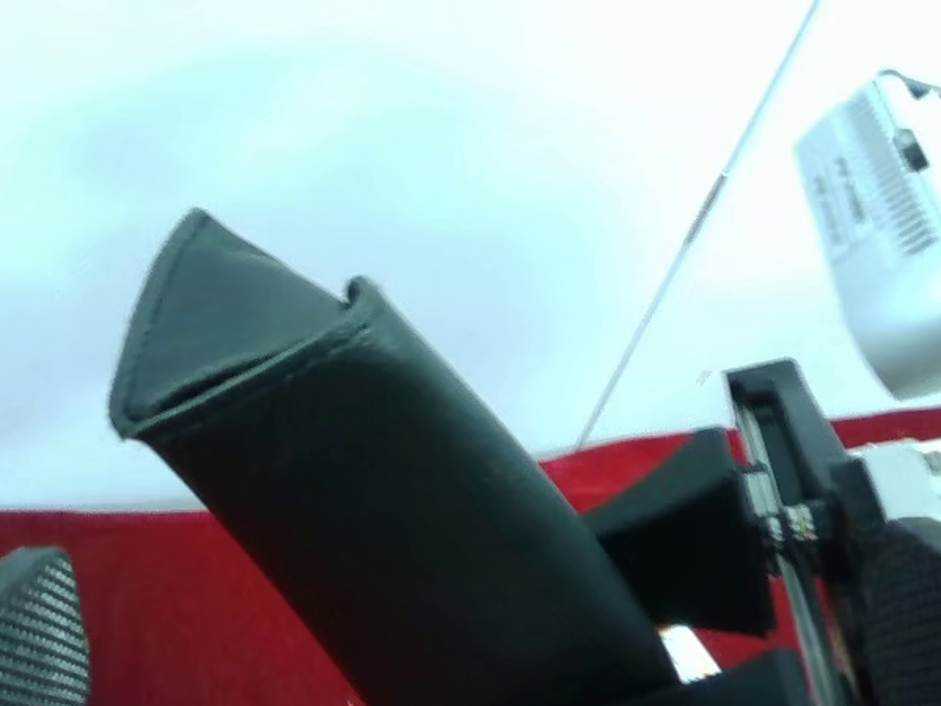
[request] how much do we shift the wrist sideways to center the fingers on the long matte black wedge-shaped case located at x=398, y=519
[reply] Left: 1.2 cm
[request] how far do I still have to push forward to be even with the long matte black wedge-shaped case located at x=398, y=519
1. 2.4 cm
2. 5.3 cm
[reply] 2
